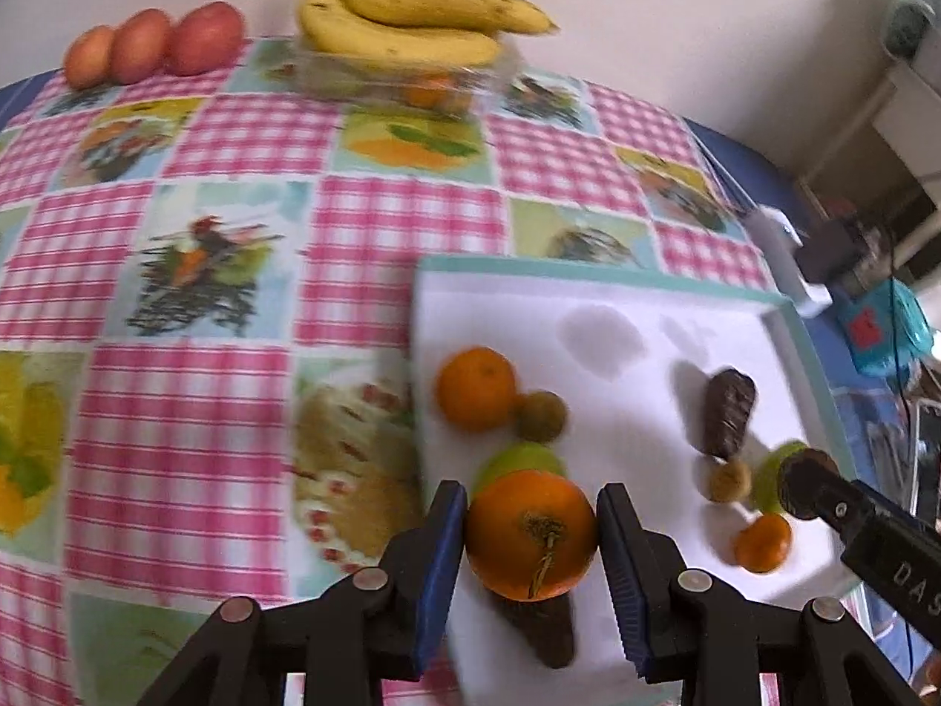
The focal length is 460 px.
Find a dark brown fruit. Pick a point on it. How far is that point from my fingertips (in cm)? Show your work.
Where the fingertips would meet: pixel (525, 492), depth ≈ 13.1 cm
Dark brown fruit: pixel (541, 415), depth ≈ 20.7 cm
Ahead = object depth - fingertip depth = 20.7 - 13.1 = 7.6 cm
Right of the fingertips ≈ 0.7 cm
Down from the fingertips ≈ -1.6 cm
Distance = √(ahead² + right² + down²) = √(7.6² + 0.7² + (-1.6)²) = 7.8 cm
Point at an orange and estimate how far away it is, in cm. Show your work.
Position in the image: (475, 381)
Edge pixels: (463, 350), (489, 429)
Span in the image = √((489 - 463)² + (429 - 350)²) = 83 px
Actual span ≈ 3.6 cm
Distance from the camera = focal length · actual span / span in the image = 460 · 3.6 / 83 = 20.0 cm
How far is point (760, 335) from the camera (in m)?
0.327
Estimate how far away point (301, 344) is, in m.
0.206
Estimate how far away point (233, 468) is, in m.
0.169
